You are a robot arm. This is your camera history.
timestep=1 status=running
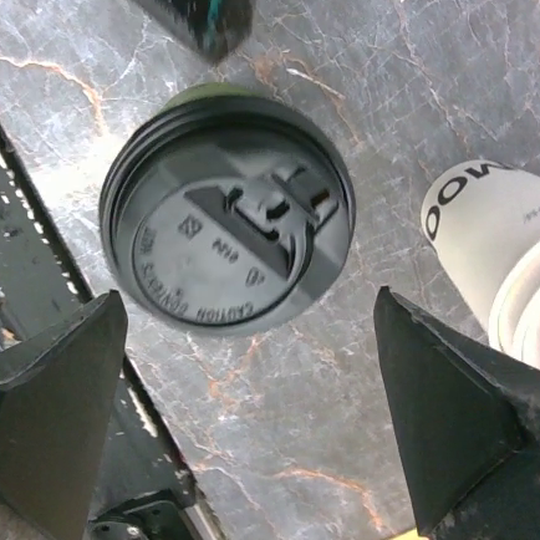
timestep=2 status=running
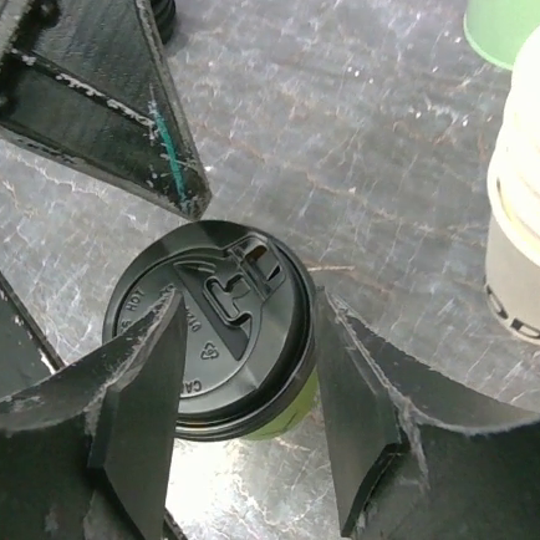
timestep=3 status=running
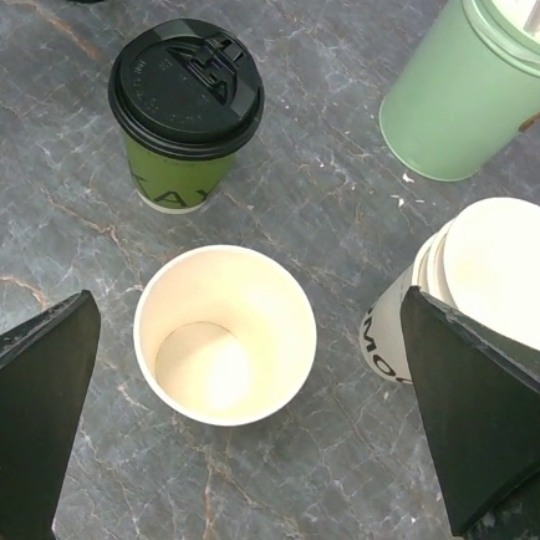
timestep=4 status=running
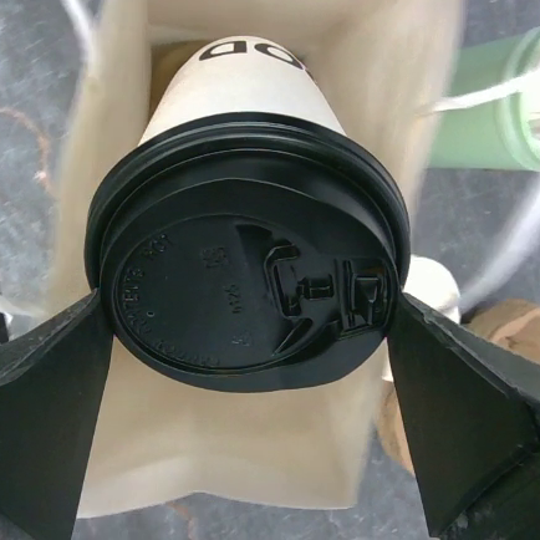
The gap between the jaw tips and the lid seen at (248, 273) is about 19 millimeters.
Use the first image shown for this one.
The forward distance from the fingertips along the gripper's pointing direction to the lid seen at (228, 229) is 33 millimeters.
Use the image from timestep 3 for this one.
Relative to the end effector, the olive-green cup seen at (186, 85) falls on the left.
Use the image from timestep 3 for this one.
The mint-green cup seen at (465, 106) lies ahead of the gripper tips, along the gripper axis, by 239 millimeters.
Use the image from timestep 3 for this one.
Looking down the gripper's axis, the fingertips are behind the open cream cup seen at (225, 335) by 102 millimeters.
